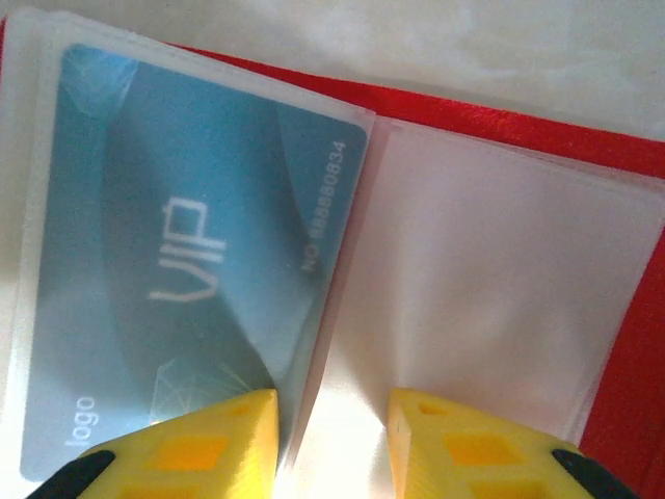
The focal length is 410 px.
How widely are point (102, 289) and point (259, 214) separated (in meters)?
0.038

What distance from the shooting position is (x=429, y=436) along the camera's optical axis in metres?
0.068

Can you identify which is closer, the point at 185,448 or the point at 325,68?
the point at 185,448

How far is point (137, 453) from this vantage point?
6.3cm

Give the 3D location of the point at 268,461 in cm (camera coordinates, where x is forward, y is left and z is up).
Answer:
(8.1, 1.3, -4.1)

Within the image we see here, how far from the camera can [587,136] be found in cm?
7.9

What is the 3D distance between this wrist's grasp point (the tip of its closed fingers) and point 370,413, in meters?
0.008

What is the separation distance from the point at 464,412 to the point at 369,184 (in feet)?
0.157

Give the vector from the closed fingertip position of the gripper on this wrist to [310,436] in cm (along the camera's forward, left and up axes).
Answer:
(0.2, 0.6, -0.7)

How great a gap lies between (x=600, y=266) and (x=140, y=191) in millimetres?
94

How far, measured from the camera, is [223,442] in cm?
6.8

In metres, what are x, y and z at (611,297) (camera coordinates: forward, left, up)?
(0.081, -0.056, -0.009)

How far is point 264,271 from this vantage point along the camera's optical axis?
8.3 centimetres

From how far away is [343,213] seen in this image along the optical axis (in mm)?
83

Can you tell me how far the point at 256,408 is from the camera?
7.9cm

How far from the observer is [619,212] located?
80mm

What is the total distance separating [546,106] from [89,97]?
9.0 centimetres

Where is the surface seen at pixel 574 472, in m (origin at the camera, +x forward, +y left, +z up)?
(0.058, -0.034, -0.031)

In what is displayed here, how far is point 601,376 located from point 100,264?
0.107 meters

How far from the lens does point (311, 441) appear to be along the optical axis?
3.76 inches

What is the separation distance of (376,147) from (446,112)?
0.015m

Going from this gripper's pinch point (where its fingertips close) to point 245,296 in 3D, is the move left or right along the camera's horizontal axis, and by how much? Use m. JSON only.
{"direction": "left", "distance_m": 0.019}
